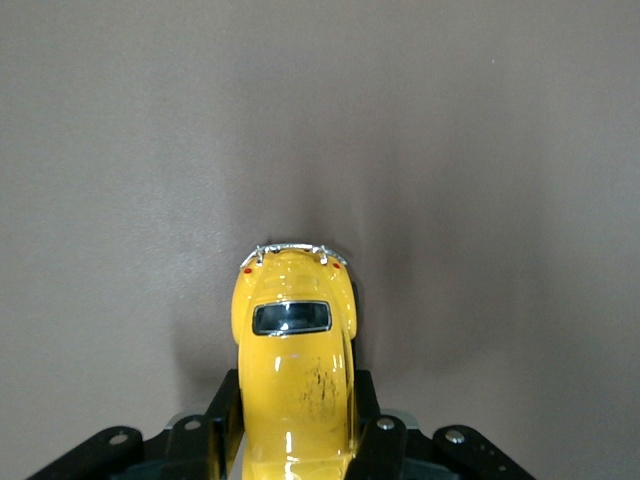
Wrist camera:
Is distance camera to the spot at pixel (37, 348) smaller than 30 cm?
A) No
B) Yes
B) Yes
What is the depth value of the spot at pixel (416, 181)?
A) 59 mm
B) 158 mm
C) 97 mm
B) 158 mm
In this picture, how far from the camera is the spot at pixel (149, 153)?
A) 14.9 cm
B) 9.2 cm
A) 14.9 cm
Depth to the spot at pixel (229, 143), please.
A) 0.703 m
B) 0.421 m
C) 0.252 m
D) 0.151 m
D) 0.151 m
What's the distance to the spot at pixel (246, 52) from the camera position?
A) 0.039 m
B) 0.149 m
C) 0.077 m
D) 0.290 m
B) 0.149 m
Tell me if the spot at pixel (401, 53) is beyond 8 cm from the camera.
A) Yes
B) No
A) Yes
